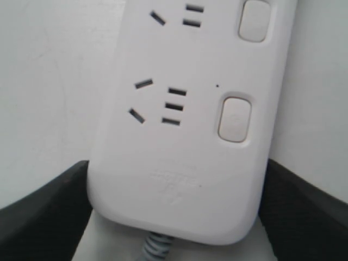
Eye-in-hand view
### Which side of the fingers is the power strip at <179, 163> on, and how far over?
I'd say 0.001 m to the right.

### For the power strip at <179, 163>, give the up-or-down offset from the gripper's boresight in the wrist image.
It's 0.016 m up.

